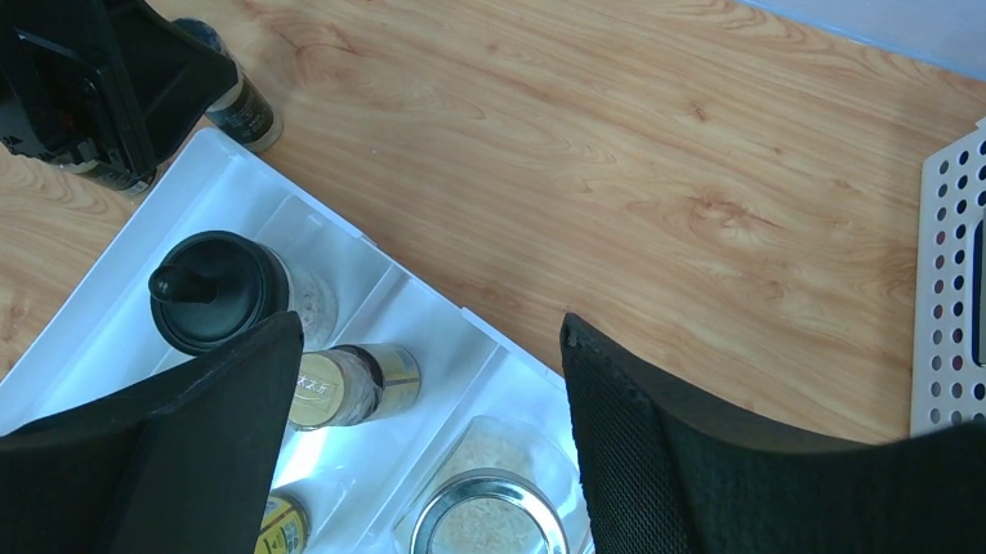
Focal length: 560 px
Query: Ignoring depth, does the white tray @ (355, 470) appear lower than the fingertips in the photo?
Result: yes
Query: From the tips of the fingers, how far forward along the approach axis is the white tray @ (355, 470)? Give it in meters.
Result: approx. 0.039 m
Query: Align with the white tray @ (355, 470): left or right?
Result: left
